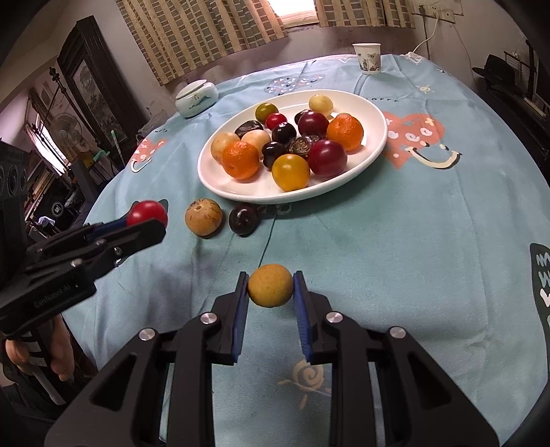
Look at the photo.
The small yellow-brown fruit @ (270,284) is at a depth of 4.2 in.
As for the tan speckled fruit @ (203,217) and the tomato @ (147,213), the farther away is the tan speckled fruit.
The camera sees the dark plum @ (243,219) at a depth of 8.1 in.
The dark plum @ (243,219) lies at a distance from the spot at pixel (380,244) of about 5.1 in.
The distance of the tomato @ (147,213) from the small yellow-brown fruit @ (270,284) is about 3.9 in.
The camera's distance to the spot at pixel (233,154) comes out to 9.1 in.
From the look of it, the plate @ (374,113) is 8.9 in from the camera.
From where the picture was taken, the spot at pixel (443,147) is about 7.5 in away.
